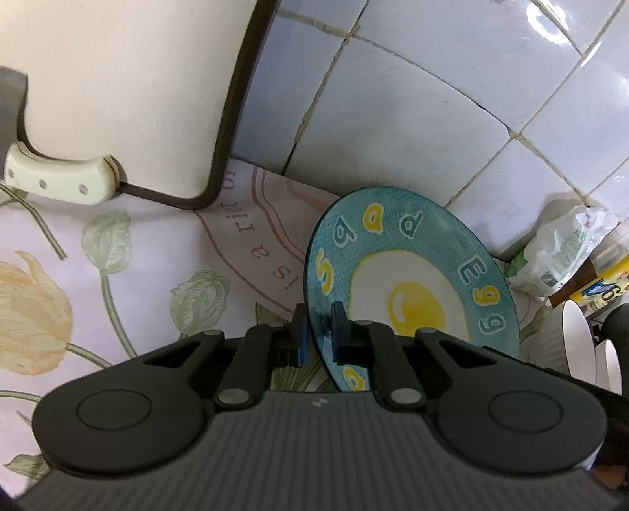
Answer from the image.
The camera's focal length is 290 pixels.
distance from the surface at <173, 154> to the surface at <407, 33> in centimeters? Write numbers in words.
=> sixteen centimetres
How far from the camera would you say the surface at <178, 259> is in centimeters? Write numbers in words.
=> seventeen centimetres
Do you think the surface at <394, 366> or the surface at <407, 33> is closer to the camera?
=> the surface at <394, 366>
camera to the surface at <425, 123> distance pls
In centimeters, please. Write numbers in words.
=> nineteen centimetres
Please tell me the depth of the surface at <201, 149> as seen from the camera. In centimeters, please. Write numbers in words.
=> fifteen centimetres
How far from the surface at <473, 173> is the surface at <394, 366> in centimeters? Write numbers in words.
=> twenty-one centimetres
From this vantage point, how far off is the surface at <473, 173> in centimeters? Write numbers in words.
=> twenty-three centimetres
